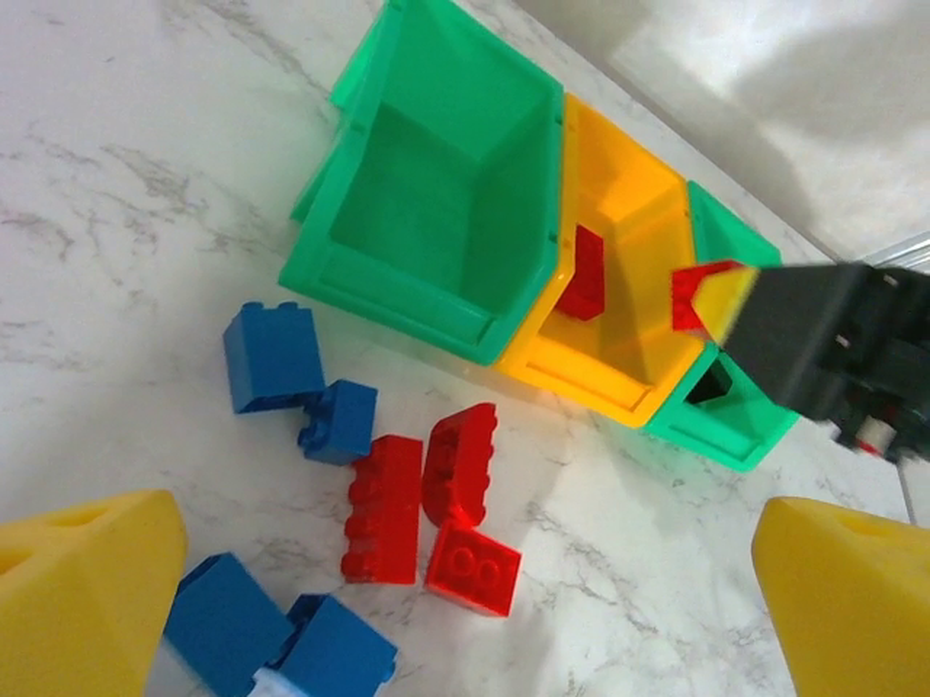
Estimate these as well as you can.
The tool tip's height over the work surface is 178 mm.
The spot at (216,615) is 31 mm above the work surface.
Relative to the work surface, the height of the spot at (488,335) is 42 mm.
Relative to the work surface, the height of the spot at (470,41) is 72 mm.
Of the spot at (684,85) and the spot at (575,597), the spot at (684,85) is higher.
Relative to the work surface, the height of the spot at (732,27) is 98 mm.
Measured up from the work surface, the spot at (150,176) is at 0 mm.
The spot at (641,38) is 38 mm above the work surface.
